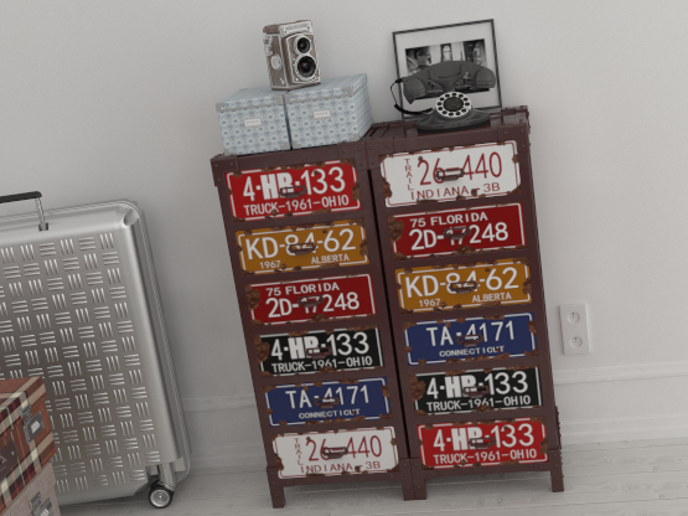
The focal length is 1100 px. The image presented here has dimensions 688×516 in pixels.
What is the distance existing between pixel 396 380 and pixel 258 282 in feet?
1.37

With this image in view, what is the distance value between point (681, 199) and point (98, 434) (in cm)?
163

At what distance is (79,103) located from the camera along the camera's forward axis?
9.68ft

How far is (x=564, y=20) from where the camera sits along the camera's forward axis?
8.83 feet

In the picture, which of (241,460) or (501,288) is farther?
(241,460)

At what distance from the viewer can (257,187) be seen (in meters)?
2.64

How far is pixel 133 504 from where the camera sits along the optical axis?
3.02m

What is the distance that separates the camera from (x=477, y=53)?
2734 millimetres

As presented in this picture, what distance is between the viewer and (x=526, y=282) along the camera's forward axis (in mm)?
2601

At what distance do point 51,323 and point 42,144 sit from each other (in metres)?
0.51

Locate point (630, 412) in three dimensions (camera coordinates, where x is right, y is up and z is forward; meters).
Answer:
(0.77, -0.42, 2.94)

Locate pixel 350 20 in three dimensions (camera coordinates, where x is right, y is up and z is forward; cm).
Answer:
(2, 60, 278)

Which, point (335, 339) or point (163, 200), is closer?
point (335, 339)

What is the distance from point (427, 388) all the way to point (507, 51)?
0.86 m

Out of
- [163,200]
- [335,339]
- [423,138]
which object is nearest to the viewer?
[423,138]

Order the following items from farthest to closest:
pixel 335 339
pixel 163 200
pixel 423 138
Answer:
pixel 163 200 → pixel 335 339 → pixel 423 138

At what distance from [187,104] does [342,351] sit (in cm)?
78

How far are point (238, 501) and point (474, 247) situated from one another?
3.16ft

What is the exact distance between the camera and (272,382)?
278cm

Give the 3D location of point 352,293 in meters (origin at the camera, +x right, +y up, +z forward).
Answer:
(0.02, -0.09, 2.68)

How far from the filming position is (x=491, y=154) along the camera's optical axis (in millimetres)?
2528

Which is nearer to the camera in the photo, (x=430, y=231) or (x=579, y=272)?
(x=430, y=231)

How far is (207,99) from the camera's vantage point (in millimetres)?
2894
